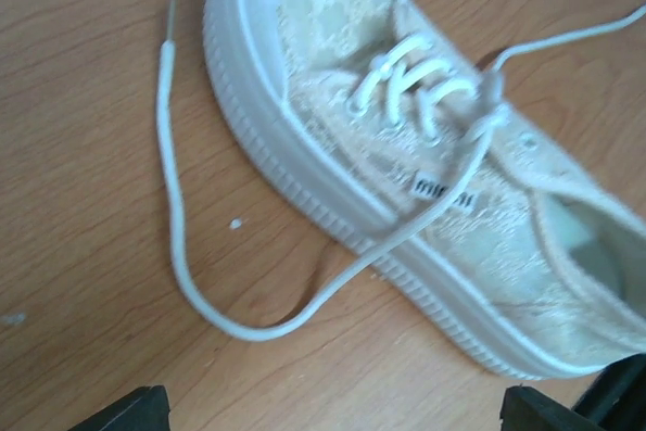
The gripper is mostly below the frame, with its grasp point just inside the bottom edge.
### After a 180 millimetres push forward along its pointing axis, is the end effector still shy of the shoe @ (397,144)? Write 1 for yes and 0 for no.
0

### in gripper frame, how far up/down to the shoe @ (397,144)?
up: 42 millimetres

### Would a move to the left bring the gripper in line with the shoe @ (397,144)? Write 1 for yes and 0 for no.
0

